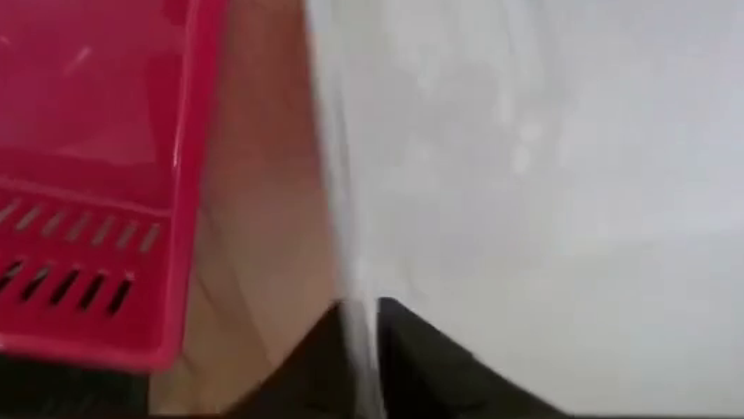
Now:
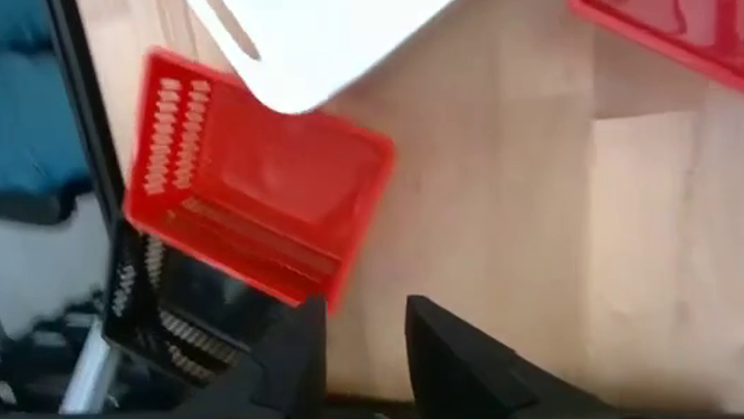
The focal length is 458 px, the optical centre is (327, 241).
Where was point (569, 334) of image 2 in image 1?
[593, 234]
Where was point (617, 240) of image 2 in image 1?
[671, 49]
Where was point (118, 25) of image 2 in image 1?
out of view
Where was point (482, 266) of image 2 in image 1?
[449, 154]
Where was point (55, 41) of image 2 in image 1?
out of view
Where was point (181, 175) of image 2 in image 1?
out of view
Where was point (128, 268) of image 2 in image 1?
out of view
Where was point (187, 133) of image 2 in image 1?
out of view
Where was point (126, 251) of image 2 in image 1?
out of view
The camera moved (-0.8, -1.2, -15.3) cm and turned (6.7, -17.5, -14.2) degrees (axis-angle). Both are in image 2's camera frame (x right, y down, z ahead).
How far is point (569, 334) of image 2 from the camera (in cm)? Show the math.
Same point in image 1: (593, 234)
Lens distortion: small
With the camera's turn undone = (593, 234) rotated by (-6.7, 17.5, 14.2) degrees = (818, 400)
Parallax in x = 818 - 569 = 249 px
Pixels from centre = 818 - 327 = 491 px
Depth = (focal length * move right - pixels from centre * move ahead) / parallax = (458 * (-0.8) - 491 * (-15.3)) / 249 = (-366.4 - (-7512.3)) / 249 = 7145.9 / 249 = 28.7 cm
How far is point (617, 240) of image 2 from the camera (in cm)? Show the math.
Same point in image 1: (671, 49)
Lens distortion: small
With the camera's turn undone = (671, 49) rotated by (-6.7, 17.5, 14.2) degrees = (993, 189)
Parallax in x = 993 - 617 = 376 px
Pixels from centre = 993 - 327 = 666 px
Depth = (focal length * move right - pixels from centre * move ahead) / parallax = (458 * (-0.8) - 666 * (-15.3)) / 376 = (-366.4 - (-10189.8)) / 376 = 9823.4 / 376 = 26.1 cm
